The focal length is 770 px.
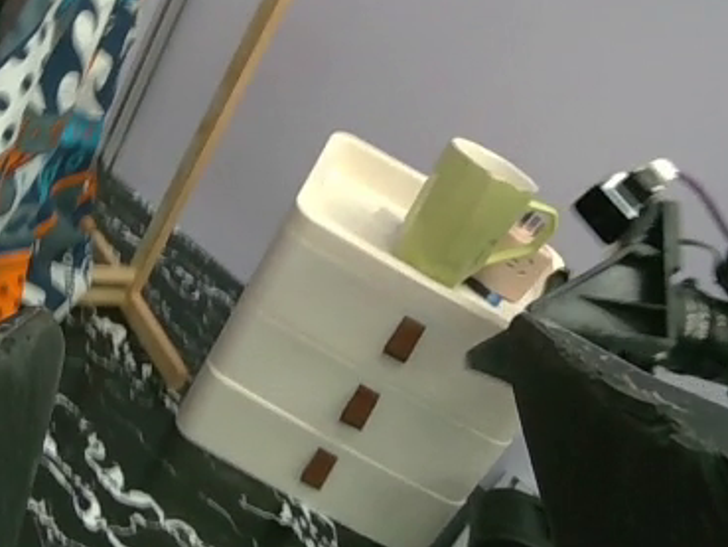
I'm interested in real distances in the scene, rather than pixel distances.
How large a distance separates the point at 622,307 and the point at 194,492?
39.6 centimetres

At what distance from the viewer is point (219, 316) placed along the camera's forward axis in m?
0.926

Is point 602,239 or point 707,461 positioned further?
point 602,239

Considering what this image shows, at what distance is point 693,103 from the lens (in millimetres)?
828

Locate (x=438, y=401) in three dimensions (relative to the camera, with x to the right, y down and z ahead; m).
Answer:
(0.063, 0.109, 0.678)

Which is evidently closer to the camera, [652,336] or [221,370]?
[652,336]

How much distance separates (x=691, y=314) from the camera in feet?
1.686

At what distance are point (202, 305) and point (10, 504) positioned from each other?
818 mm

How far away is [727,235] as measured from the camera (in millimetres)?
833

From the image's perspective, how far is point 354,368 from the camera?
2.203 ft

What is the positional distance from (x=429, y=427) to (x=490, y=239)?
0.177 m

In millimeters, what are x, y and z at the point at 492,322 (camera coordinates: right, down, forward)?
(104, 40, 647)

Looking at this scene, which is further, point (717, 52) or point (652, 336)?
point (717, 52)

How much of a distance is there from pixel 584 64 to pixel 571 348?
807 mm

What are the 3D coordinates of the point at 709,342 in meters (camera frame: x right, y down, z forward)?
(0.220, 0.043, 0.515)

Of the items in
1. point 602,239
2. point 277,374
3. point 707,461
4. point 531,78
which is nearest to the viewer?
point 707,461

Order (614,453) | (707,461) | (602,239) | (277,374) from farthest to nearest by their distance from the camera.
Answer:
(277,374) > (602,239) > (614,453) > (707,461)

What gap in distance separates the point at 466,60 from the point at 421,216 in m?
0.346

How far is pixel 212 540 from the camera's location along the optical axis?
635 millimetres

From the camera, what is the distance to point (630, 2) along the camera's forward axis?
834mm

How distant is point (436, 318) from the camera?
647 mm

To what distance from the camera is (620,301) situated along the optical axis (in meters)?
0.465

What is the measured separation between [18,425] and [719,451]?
0.099m
